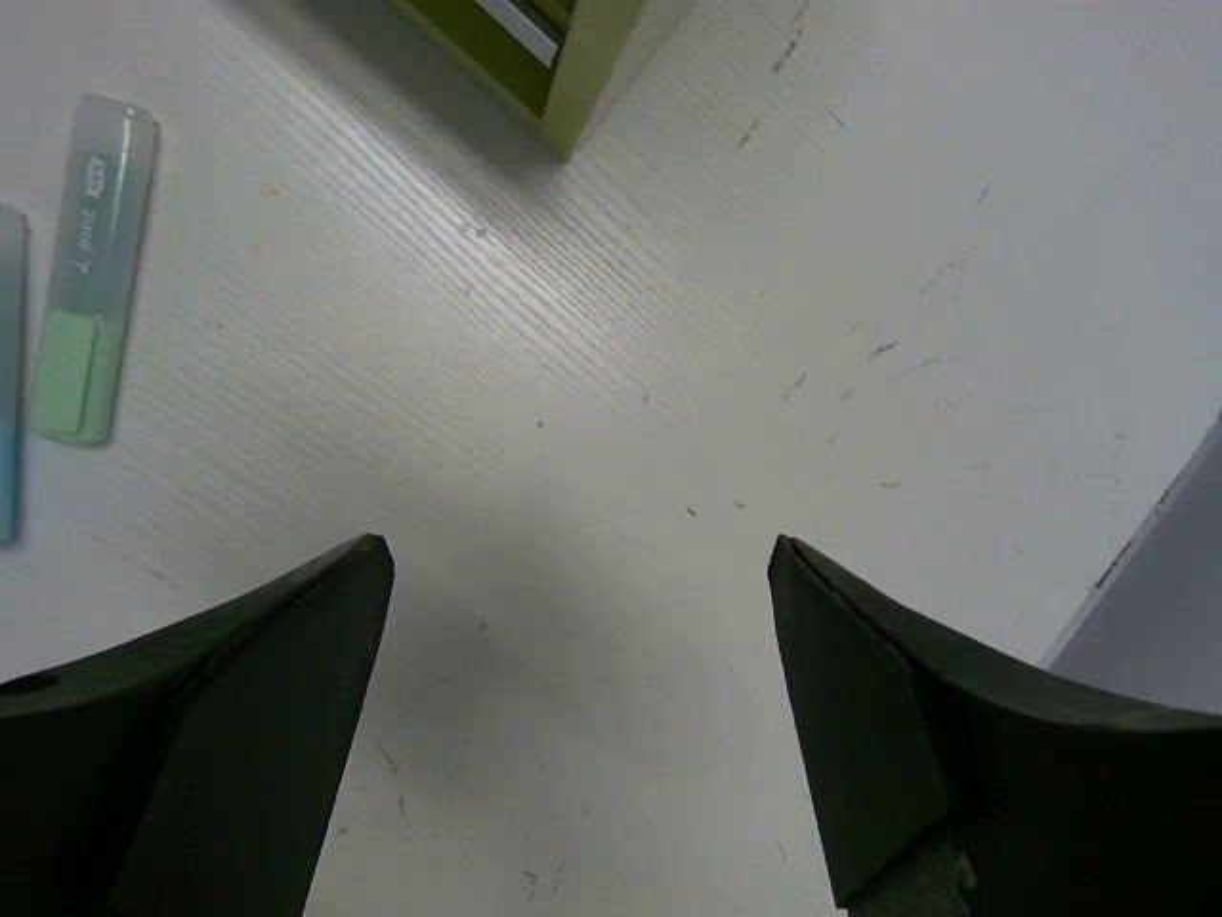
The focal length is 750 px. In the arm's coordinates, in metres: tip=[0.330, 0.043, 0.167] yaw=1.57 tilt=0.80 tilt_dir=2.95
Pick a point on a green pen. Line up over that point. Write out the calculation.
Green pen: pixel (111, 132)
Going straight down, the gripper lands at: (520, 470)
Offset right in the image ≈ -0.140 m
Offset up in the image ≈ 0.119 m
Image right, in the arm's axes = (cos(yaw), sin(yaw)) = (cos(1.57), sin(1.57)) = (0.001, 1.000)
Image up, in the arm's axes = (-sin(yaw), cos(yaw)) = (-1.000, 0.001)
Move = offset right * image right + offset up * image up = -0.140 * (0.001, 1.000) + 0.119 * (-1.000, 0.001) = (-0.119, -0.140) m
Goal = tip + move = (0.330, 0.043) + (-0.119, -0.140) = (0.211, -0.097) m
Length of the move = sqrt((-0.119)^2 + (-0.140)^2) = 0.184 m
Lined up already (within 0.02 m)? 0.184 >= 0.02, so no
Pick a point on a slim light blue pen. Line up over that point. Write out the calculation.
Slim light blue pen: pixel (10, 220)
Going straight down, the gripper lands at: (520, 470)
Offset right in the image ≈ -0.174 m
Offset up in the image ≈ 0.089 m
Image right, in the arm's axes = (cos(yaw), sin(yaw)) = (cos(1.57), sin(1.57)) = (0.001, 1.000)
Image up, in the arm's axes = (-sin(yaw), cos(yaw)) = (-1.000, 0.001)
Move = offset right * image right + offset up * image up = -0.174 * (0.001, 1.000) + 0.089 * (-1.000, 0.001) = (-0.089, -0.174) m
Goal = tip + move = (0.330, 0.043) + (-0.089, -0.174) = (0.241, -0.131) m
Length of the move = sqrt((-0.089)^2 + (-0.174)^2) = 0.195 m
Lined up already (within 0.02 m)? 0.195 >= 0.02, so no
